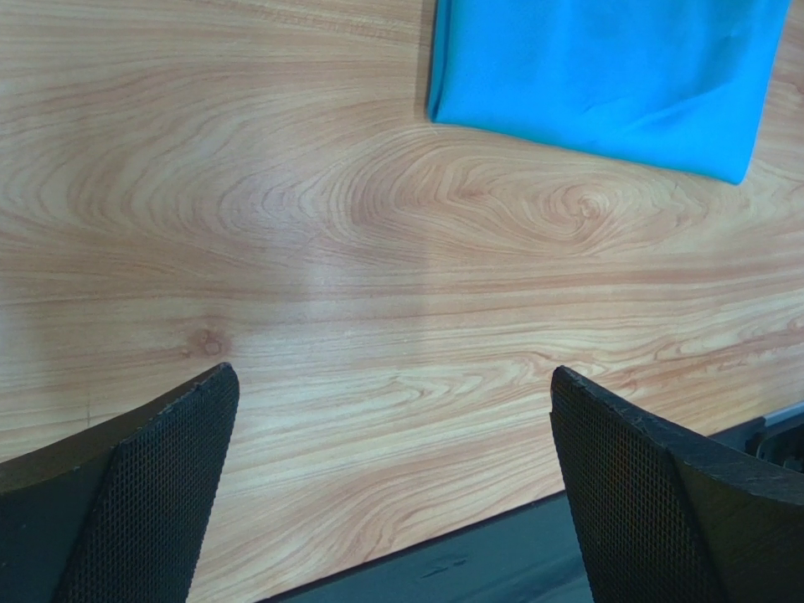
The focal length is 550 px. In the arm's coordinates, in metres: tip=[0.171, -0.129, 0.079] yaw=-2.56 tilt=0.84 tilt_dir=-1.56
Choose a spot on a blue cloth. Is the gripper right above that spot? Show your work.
Blue cloth: at (627, 78)
Where the gripper would land: (295, 321)
Error right in the image ≈ 0.162 m
Error up in the image ≈ 0.105 m
Image right, in the arm's axes = (cos(yaw), sin(yaw)) = (cos(-2.56), sin(-2.56)) = (-0.836, -0.549)
Image up, in the arm's axes = (-sin(yaw), cos(yaw)) = (0.549, -0.836)
Move = error right × image right + error up × image up = 0.162 × (-0.836, -0.549) + 0.105 × (0.549, -0.836) = (-0.078, -0.177) m
Goal = tip + move = (0.171, -0.129) + (-0.078, -0.177) = (0.093, -0.306) m
Length of the move = √((-0.078)² + (-0.177)²) = 0.193 m
Lined up (within 0.02 m)? 0.193 ≥ 0.02, so no
